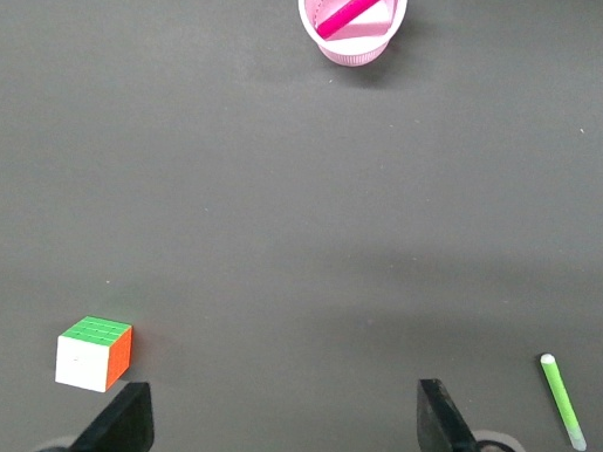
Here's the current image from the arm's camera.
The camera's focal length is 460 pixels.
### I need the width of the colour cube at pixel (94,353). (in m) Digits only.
0.086

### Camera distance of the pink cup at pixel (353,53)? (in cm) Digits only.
39.0

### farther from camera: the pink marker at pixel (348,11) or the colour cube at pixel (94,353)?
colour cube

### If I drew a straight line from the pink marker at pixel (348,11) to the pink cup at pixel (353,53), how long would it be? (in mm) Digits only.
47

